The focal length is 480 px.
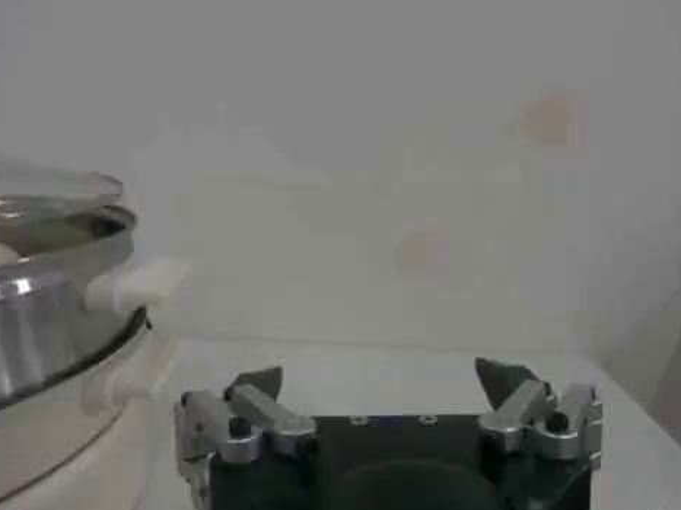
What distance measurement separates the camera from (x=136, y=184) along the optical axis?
0.62 m

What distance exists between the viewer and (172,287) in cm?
30.7

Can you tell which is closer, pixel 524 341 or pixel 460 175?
pixel 460 175

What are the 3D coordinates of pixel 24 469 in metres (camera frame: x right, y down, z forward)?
(-0.171, 0.116, 0.259)

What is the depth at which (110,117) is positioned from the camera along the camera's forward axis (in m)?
0.60

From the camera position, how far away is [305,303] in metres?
0.65

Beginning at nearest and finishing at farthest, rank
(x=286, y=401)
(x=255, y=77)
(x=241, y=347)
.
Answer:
(x=286, y=401)
(x=255, y=77)
(x=241, y=347)

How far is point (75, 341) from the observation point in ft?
0.90

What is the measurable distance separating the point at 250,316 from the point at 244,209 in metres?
0.15

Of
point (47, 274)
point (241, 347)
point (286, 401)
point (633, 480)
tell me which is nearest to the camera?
point (47, 274)

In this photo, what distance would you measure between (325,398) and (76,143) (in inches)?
17.51

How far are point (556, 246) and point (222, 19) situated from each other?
499mm

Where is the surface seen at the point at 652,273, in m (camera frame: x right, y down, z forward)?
(0.417, 0.024, 0.614)

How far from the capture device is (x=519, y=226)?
60.4 cm

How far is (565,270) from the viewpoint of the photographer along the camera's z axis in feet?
2.03

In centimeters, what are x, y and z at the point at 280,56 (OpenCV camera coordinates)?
(-7.1, -23.6, 56.8)

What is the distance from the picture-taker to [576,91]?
558 millimetres

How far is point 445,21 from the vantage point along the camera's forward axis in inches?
21.51

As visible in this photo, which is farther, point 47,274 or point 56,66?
point 56,66

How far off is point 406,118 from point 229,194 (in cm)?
24.1

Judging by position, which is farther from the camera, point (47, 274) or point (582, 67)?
point (582, 67)

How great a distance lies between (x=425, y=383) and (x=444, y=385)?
23 millimetres

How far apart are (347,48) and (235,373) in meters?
0.41
